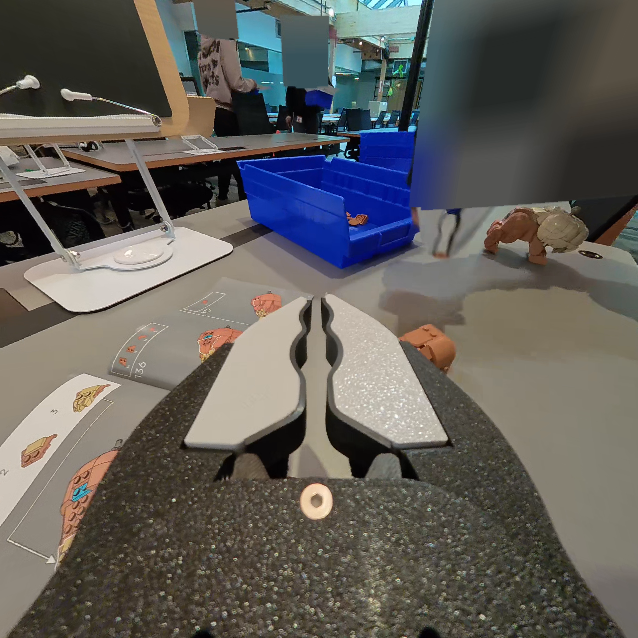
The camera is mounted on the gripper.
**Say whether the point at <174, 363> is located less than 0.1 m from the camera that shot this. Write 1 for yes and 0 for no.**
0

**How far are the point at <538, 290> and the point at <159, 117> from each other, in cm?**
58.6 cm

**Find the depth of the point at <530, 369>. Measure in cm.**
25.5 cm

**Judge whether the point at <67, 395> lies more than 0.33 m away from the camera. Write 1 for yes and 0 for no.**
0

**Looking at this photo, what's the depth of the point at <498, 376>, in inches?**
9.7 in

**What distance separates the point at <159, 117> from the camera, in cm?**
38.0 cm

